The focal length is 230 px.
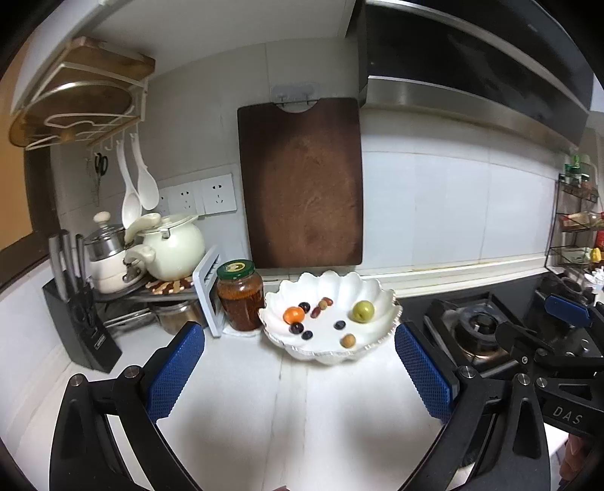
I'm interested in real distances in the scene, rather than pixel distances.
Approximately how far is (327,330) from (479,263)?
1.761 feet

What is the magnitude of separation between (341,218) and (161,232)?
389 millimetres

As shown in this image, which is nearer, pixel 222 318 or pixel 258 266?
pixel 222 318

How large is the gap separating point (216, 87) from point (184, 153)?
0.185 m

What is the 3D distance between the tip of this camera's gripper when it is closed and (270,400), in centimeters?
28.6

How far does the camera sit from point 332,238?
53.3 cm

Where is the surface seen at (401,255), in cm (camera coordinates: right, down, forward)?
(27.1, -0.3, 57.6)

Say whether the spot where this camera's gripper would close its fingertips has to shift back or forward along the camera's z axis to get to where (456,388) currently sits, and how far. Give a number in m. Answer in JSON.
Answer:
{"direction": "back", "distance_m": 0.072}

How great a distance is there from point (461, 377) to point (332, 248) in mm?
483

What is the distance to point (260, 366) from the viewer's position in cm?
40.1

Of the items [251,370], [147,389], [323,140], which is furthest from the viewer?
[323,140]

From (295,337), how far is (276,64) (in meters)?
0.617

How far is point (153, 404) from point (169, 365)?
0.064ft

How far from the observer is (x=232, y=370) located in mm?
394

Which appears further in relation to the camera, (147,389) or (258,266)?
(258,266)

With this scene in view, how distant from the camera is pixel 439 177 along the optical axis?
1.596 feet

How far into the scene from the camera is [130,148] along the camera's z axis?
0.404 meters

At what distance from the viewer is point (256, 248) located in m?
0.553

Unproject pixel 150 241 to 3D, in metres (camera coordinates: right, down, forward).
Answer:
(-0.313, -0.031, 0.418)

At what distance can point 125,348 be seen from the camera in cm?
42.9

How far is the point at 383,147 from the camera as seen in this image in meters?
0.471

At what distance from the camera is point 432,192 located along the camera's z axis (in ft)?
1.650

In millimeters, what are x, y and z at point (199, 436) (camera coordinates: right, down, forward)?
(-155, 279, 254)

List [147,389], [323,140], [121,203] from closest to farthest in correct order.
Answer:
[147,389] < [323,140] < [121,203]

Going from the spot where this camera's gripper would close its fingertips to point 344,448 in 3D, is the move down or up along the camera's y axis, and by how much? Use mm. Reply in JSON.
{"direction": "down", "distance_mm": 230}

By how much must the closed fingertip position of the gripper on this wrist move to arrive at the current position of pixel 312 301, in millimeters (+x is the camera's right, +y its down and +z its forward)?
(33, 76, 429)

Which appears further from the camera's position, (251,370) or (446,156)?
(446,156)
